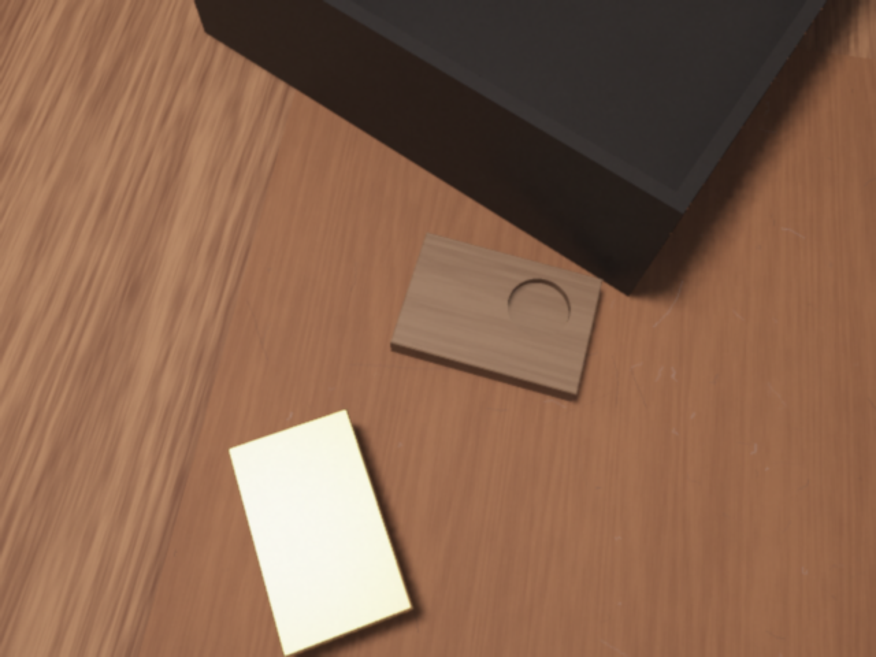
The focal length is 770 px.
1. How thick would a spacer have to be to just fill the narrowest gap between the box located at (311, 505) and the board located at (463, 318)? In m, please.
0.033
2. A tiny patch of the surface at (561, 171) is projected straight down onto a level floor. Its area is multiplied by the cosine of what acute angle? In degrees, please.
90
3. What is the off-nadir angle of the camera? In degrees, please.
21
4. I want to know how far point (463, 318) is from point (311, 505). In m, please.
0.092
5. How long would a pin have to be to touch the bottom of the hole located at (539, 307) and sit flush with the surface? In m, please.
0.004
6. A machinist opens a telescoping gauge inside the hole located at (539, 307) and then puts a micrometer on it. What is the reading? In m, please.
0.025
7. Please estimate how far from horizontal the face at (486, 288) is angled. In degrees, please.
0
